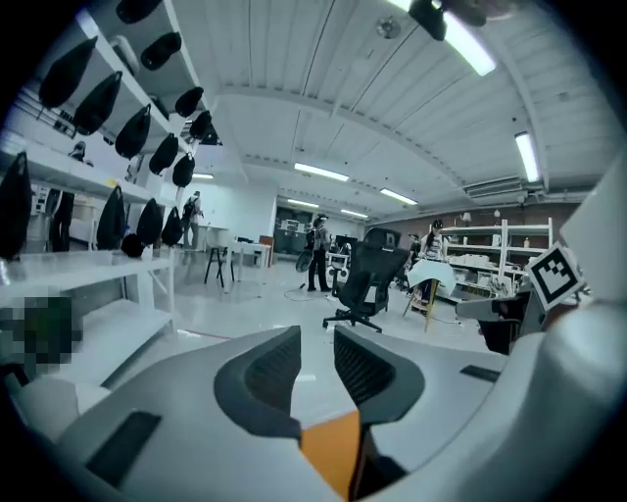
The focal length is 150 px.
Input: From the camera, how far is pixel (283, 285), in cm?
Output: It's 291.0 centimetres away.
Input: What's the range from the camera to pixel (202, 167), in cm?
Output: I'd say 351.3 centimetres.
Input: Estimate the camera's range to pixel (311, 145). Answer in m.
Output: It's roughly 2.643 metres from the lens.
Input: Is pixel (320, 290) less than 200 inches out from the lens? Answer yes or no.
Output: yes
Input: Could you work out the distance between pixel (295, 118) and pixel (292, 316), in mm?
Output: Around 3001 millimetres, point to point.
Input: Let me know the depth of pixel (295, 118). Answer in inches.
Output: Roughly 76.1 inches from the viewpoint.
